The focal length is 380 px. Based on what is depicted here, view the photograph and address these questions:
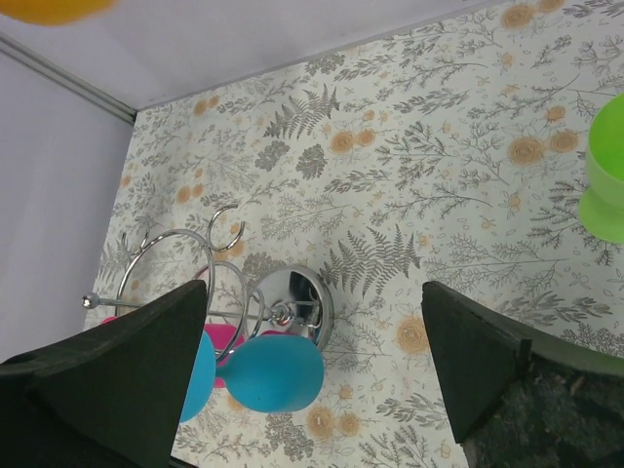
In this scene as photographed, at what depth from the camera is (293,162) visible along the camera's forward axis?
65.0 cm

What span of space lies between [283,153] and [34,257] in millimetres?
599

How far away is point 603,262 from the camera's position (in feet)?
1.301

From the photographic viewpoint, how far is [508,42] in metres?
0.512

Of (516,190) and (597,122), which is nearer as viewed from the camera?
(597,122)

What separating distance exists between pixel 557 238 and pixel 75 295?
3.144 ft

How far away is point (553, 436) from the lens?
0.221 feet

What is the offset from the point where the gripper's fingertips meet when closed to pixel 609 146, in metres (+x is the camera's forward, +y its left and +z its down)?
(0.151, -0.235, -0.092)

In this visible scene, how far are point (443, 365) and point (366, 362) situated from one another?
1.289 feet

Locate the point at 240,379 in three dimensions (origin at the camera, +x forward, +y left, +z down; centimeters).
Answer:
(35.7, 7.0, 13.3)

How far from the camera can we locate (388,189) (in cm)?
54.6

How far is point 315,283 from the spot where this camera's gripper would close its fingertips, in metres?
0.399

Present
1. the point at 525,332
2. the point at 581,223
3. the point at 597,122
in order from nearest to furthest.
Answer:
the point at 525,332
the point at 597,122
the point at 581,223

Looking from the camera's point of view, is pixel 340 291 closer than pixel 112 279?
Yes

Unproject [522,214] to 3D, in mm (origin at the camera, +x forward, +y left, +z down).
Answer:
(449, -245, -29)

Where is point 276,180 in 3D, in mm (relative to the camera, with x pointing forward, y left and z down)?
(660, 67, -99)

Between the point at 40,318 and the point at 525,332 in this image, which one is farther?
the point at 40,318

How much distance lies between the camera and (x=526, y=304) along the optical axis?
422mm

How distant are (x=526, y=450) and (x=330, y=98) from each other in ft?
2.085

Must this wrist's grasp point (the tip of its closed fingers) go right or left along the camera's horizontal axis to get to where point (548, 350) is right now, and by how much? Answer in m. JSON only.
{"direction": "right", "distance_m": 0.049}

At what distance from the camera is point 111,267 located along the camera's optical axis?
2.766ft

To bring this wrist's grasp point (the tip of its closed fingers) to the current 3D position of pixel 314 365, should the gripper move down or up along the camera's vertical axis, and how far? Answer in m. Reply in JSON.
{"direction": "down", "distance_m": 0.116}

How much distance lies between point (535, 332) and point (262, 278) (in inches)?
21.46

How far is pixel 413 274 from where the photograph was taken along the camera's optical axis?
1.626 feet

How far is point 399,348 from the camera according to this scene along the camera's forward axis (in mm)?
481

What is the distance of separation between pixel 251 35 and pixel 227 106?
15.1 cm

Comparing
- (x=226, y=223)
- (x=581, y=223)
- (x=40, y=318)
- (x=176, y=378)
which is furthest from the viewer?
(x=40, y=318)
